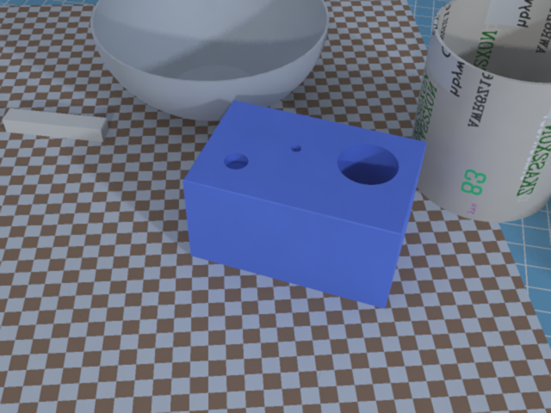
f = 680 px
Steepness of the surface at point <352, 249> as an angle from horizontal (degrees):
90
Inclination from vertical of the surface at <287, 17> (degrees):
32
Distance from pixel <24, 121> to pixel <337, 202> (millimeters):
237
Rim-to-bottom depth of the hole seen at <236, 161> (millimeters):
7
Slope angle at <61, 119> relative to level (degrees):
0
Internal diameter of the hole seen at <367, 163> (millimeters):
32
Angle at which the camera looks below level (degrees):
45
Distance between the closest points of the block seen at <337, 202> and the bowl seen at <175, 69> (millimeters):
10
